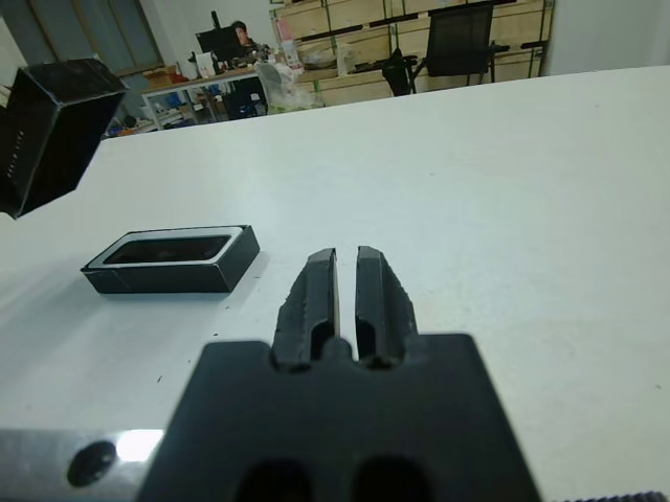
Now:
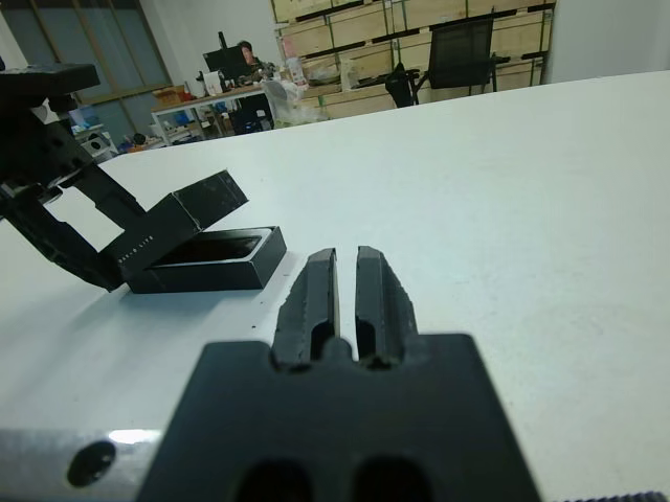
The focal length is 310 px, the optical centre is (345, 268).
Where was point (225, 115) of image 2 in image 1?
[218, 98]
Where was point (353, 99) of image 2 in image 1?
[349, 85]
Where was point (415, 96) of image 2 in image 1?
[412, 84]
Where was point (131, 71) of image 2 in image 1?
[121, 51]
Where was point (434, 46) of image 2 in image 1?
[433, 32]
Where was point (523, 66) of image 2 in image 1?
[523, 55]
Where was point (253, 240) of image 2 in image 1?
[221, 239]
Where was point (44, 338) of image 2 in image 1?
[4, 339]
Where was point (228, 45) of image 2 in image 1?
[222, 25]
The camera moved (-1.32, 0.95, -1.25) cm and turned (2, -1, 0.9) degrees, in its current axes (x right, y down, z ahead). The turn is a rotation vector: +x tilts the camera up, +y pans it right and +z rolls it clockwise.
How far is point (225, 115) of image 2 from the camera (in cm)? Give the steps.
Same point in image 1: (218, 98)
Lens distortion: small
Without the rotation = (218, 98) rotated by (-2, 1, -0.9) degrees = (224, 115)
Shift in x = 224 - 225 = -1 px, too small to triangulate
Estimated depth: about 376.4 cm
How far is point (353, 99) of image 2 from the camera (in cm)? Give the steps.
Same point in image 1: (349, 85)
Lens distortion: small
Without the rotation = (349, 85) rotated by (-2, 1, -0.9) degrees = (352, 99)
Shift in x = 352 - 353 = -1 px, too small to triangulate
Estimated depth: about 249.2 cm
